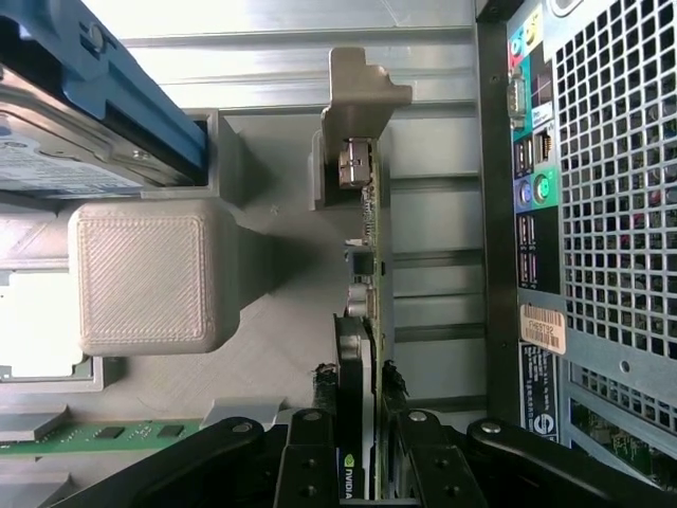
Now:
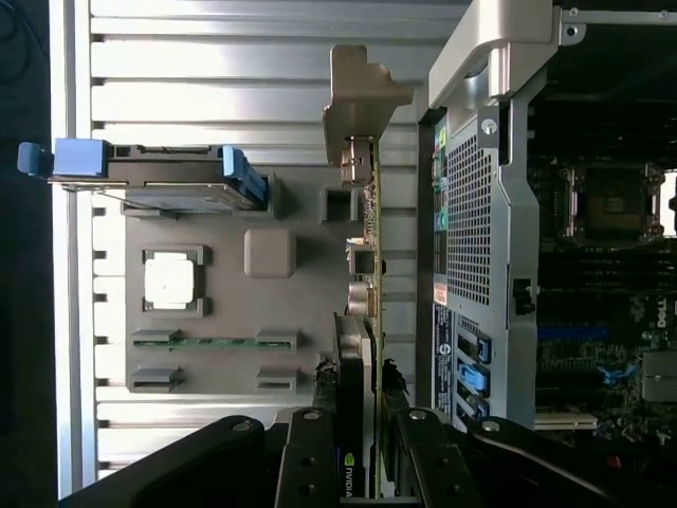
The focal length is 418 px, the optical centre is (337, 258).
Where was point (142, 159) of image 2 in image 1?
out of view
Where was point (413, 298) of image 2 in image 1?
[478, 333]
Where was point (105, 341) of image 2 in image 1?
out of view
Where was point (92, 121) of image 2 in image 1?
out of view
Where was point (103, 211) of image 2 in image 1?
out of view
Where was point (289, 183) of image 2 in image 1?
[256, 142]
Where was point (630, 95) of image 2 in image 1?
out of view
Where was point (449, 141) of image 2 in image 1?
[554, 27]
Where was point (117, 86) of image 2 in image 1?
out of view
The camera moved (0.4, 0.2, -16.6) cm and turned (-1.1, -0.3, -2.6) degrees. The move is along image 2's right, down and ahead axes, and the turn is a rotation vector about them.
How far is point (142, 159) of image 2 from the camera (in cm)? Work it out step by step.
Same point in image 1: out of view, so can't triangulate
Estimated depth ≈ 23.0 cm
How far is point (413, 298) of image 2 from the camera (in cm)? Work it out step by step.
Same point in image 1: (478, 333)
Lens distortion: small
Corrected for the turn = (478, 333) rotated by (1.1, 0.3, 2.6) degrees = (477, 331)
Shift in x = 477 − 413 = 64 px
Pixels from centre = 477 − 337 = 140 px
Depth = (focal length × move right − pixels from centre × move ahead) ÷ shift = (418 × 0.4 − 140 × (-16.6)) ÷ 64 = (167.2 − (-2324)) ÷ 64 = 2491.2 ÷ 64 = 38.9 cm
